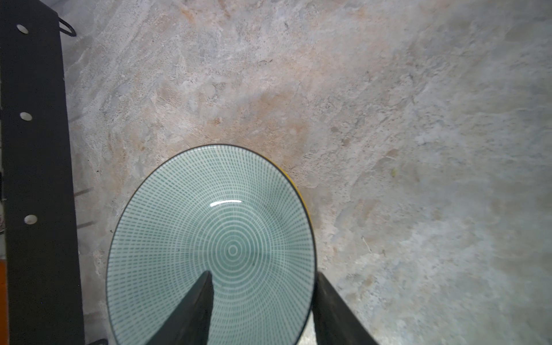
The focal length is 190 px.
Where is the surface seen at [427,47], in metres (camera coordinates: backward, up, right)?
(-0.154, 0.093, 0.131)

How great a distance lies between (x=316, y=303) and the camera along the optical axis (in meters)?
0.09

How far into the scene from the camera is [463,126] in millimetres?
142

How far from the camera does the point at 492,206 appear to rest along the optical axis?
0.437 feet

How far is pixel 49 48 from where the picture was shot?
22.5 centimetres

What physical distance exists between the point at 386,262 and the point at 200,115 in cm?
20.7

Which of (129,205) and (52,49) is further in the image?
(52,49)

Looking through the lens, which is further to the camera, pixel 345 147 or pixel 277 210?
pixel 345 147

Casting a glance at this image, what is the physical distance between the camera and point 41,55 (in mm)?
217

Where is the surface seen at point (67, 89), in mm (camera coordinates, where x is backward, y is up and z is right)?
(-261, 105, -266)

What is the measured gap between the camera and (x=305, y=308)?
8.5 cm

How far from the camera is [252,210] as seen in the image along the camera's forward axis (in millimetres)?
131

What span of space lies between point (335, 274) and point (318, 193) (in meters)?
0.06

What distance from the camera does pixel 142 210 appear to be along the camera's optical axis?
0.12m

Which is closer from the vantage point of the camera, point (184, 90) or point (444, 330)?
point (444, 330)

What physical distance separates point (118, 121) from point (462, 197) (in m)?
0.34

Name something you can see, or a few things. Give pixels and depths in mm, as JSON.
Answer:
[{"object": "pale teal bowl", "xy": [209, 233], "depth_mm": 138}]

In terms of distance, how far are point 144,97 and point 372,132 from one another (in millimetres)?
242
